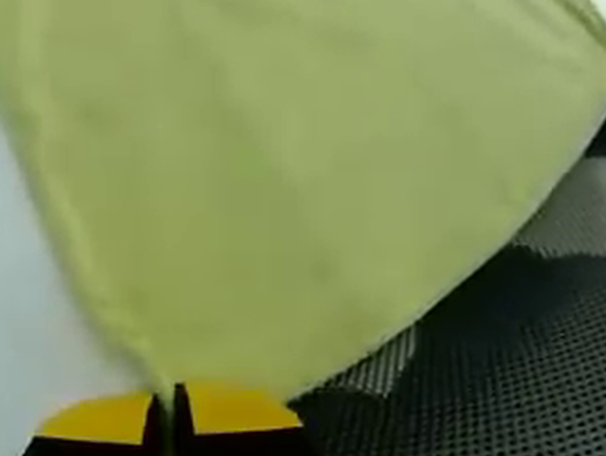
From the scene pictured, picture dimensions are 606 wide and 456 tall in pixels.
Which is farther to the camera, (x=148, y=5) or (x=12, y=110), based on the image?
(x=148, y=5)

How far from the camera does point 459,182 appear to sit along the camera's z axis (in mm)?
188

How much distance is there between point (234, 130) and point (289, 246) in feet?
0.134

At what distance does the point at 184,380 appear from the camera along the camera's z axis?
130mm

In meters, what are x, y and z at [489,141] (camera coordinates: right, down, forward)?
(0.084, -0.035, 0.201)

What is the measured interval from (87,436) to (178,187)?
0.264 ft

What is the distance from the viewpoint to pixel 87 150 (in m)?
0.133

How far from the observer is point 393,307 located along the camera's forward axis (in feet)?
0.533

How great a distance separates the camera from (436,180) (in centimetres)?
18.3

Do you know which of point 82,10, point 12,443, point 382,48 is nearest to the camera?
point 12,443

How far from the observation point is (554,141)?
0.222m

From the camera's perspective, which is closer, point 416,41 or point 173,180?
point 173,180

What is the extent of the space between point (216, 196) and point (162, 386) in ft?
0.195

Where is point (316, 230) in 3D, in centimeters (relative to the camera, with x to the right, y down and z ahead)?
(0.4, 0.1, 15.7)

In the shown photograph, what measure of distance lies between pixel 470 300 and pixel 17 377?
0.521 ft

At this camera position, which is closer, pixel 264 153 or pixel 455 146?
pixel 264 153

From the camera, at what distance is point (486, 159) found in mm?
197

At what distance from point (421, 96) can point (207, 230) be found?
105mm

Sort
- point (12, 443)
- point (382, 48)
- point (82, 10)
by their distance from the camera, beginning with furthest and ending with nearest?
point (382, 48) → point (82, 10) → point (12, 443)

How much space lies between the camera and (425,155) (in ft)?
0.601

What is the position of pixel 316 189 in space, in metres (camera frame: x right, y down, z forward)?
(0.005, -0.013, 0.160)

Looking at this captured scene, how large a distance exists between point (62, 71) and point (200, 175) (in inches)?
2.23

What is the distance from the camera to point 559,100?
23.3cm
